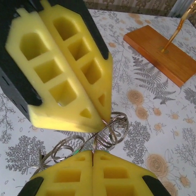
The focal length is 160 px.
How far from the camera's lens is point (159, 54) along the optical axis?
1.483ft

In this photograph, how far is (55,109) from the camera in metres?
0.067

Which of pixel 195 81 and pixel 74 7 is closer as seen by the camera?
pixel 74 7

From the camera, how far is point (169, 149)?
31.7cm

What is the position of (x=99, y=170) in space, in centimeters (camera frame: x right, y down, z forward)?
(0.1, 3.1, 6.8)

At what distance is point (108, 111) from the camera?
84 mm

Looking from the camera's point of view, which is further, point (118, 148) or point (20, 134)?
point (118, 148)

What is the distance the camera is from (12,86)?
61 millimetres

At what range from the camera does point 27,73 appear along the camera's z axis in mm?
62

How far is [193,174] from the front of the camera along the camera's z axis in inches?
11.85

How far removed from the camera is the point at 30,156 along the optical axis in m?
0.248

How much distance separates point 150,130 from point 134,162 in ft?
0.260

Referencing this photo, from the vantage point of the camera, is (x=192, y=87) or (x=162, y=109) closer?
(x=162, y=109)

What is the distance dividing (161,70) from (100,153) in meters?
0.404

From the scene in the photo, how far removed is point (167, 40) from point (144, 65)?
144 millimetres

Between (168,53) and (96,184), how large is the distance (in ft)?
1.572

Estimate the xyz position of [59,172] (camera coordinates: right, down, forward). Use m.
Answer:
(-0.017, 0.033, 0.069)
